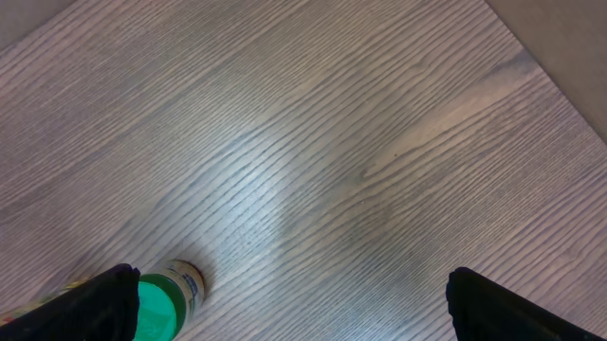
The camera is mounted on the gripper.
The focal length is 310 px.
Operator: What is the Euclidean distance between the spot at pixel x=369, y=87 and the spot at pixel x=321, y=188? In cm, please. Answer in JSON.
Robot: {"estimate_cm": 13.4}
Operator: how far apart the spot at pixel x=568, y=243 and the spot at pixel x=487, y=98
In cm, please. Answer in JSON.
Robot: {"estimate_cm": 19.7}
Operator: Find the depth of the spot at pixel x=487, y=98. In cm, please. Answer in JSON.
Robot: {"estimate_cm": 37.0}
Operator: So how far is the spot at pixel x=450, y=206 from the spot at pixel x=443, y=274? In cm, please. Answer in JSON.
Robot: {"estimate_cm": 7.9}
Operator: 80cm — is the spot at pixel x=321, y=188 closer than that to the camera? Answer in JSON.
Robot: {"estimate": true}
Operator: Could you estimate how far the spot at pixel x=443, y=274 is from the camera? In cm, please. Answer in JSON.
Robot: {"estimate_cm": 35.4}
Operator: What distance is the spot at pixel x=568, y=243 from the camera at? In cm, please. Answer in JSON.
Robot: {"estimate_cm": 35.9}
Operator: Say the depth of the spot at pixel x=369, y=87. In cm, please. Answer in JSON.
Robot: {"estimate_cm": 36.8}
